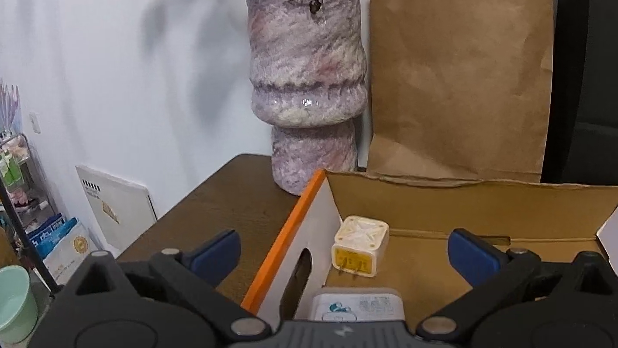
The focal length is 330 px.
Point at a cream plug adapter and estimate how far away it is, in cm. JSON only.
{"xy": [360, 246], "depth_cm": 25.7}
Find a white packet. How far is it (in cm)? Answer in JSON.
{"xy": [358, 305], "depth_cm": 19.0}
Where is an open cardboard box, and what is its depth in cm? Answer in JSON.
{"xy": [434, 205], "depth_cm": 29.6}
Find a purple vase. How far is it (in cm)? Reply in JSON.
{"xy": [305, 87], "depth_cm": 31.3}
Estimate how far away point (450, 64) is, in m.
0.318
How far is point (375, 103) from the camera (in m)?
0.378
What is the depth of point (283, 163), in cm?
37.9
